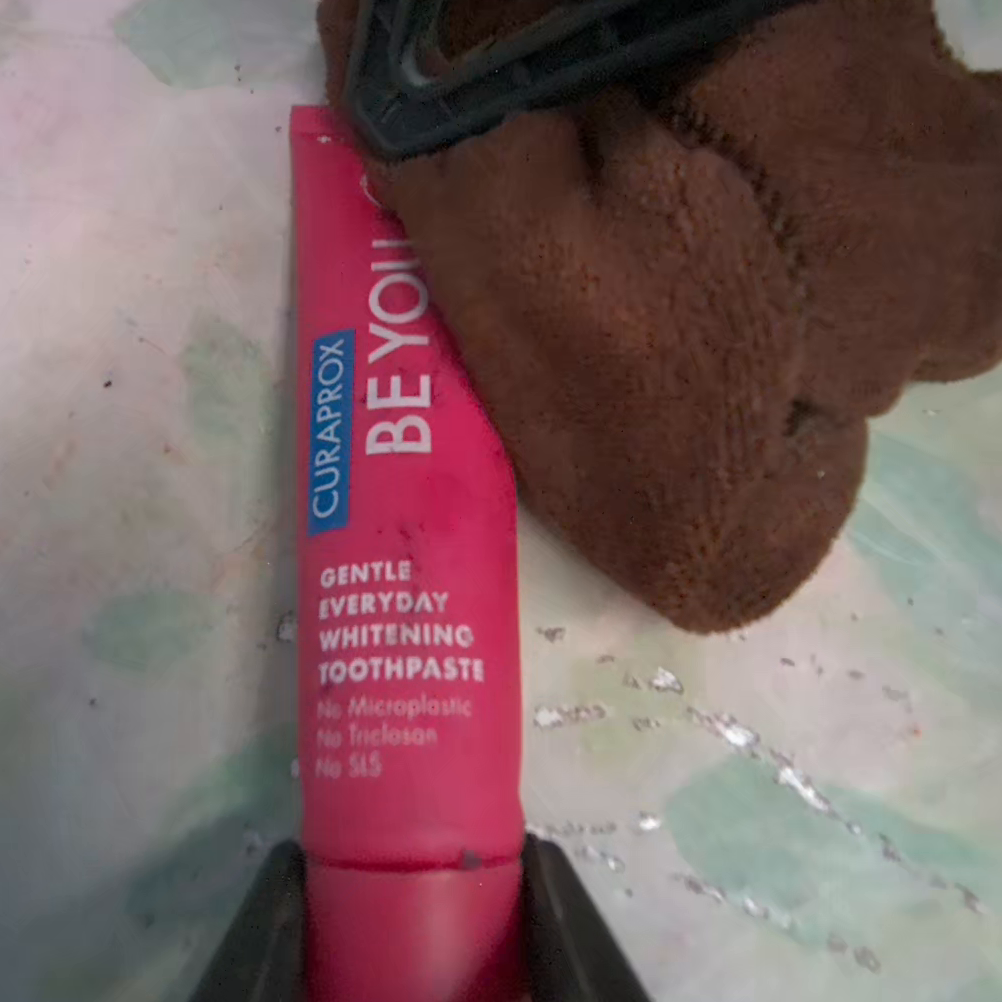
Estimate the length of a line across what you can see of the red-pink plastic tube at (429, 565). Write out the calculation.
Real span ≈ 3.2 cm
Edges: (298, 567), (517, 565)
Span in pixels = √((517 − 298)² + (567 − 565)²) = 219 px
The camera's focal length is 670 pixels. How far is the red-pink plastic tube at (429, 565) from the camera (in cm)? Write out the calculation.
Depth = focal length × real span / span in pixels = 670 × 3.2 / 219 = 9.8 cm
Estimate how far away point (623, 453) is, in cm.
9.1
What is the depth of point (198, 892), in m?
0.099
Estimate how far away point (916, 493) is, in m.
0.116
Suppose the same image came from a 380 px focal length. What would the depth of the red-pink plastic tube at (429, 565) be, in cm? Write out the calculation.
Depth = focal length × real span / span in pixels = 380 × 3.2 / 219 = 5.6 cm
